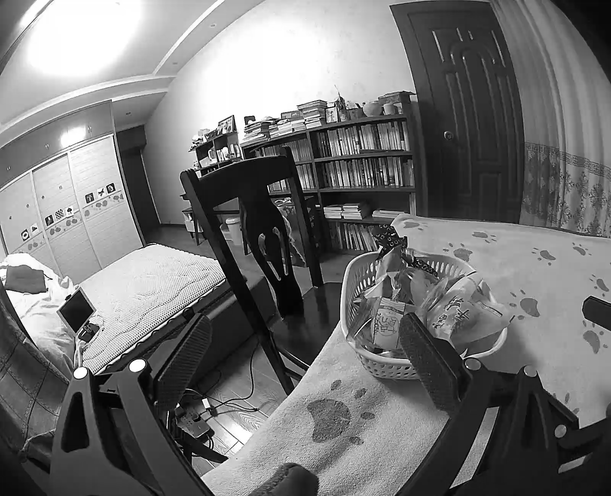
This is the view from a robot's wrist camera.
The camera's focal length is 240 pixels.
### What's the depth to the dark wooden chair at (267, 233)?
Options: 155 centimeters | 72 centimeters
72 centimeters

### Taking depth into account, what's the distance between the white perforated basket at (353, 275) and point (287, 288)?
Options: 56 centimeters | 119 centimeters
56 centimeters

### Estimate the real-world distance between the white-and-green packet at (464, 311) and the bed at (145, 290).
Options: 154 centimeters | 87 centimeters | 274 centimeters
154 centimeters

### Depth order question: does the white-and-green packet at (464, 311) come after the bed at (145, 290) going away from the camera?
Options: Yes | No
No

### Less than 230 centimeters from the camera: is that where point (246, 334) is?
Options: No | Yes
Yes

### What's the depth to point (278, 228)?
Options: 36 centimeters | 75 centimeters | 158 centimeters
75 centimeters

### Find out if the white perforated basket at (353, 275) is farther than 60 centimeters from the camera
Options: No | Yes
No

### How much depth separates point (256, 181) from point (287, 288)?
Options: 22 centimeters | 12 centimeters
12 centimeters

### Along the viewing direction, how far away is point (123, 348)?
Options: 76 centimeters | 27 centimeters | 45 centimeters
76 centimeters

